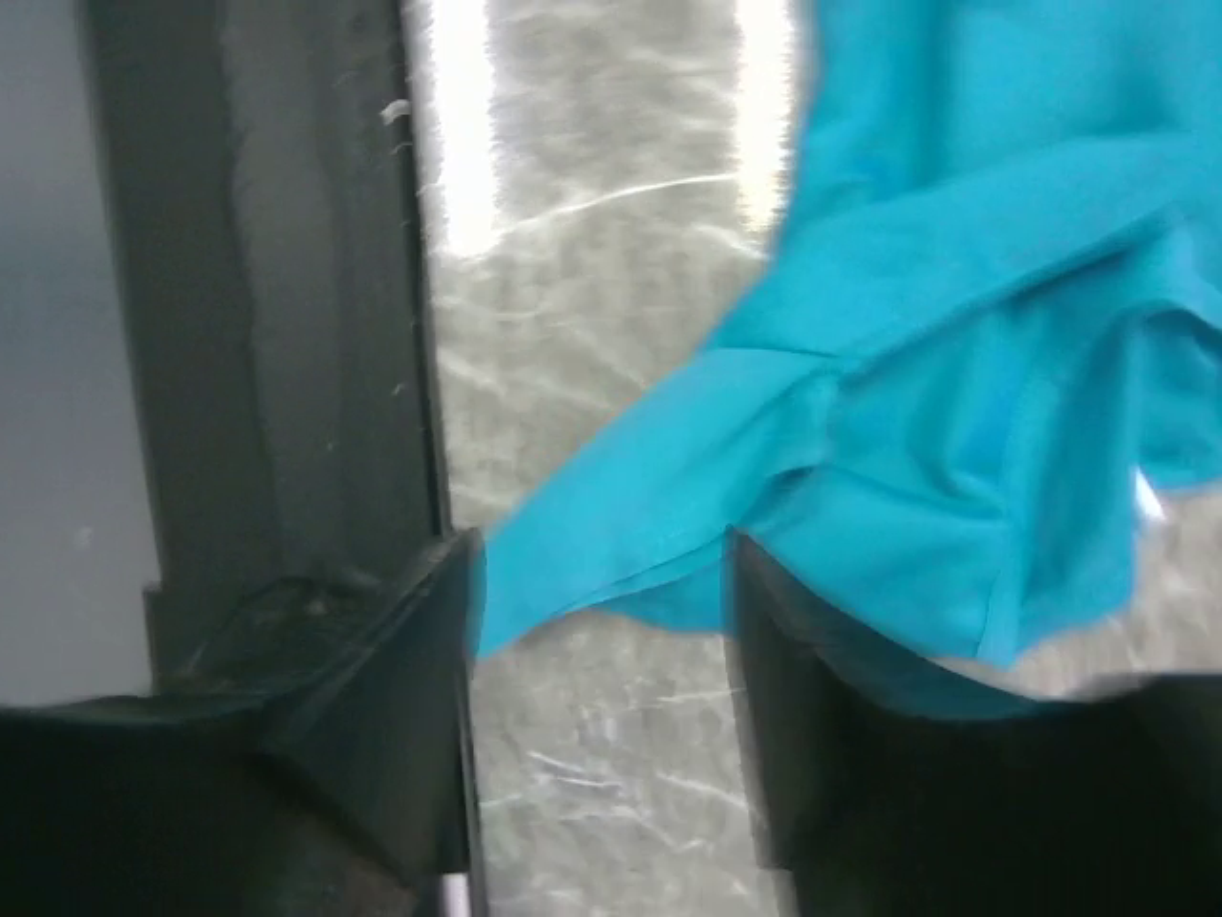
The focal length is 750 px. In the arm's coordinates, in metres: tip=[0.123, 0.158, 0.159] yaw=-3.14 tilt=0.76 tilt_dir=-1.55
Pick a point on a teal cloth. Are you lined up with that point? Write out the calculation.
Teal cloth: pixel (974, 339)
Spot straight below the gripper: (619, 467)
Error right in the image ≈ 0.131 m
Error up in the image ≈ 0.047 m
Image right, in the arm's axes = (cos(yaw), sin(yaw)) = (cos(-3.14), sin(-3.14)) = (-1.000, -0.002)
Image up, in the arm's axes = (-sin(yaw), cos(yaw)) = (0.002, -1.000)
Move = error right × image right + error up × image up = 0.131 × (-1.000, -0.002) + 0.047 × (0.002, -1.000) = (-0.131, -0.047) m
Target = tip + move = (0.123, 0.158) + (-0.131, -0.047) = (-0.008, 0.111) m
Distance to move = √((-0.131)² + (-0.047)²) = 0.139 m
Lined up (within 0.02 m)? 0.139 ≥ 0.02, so no
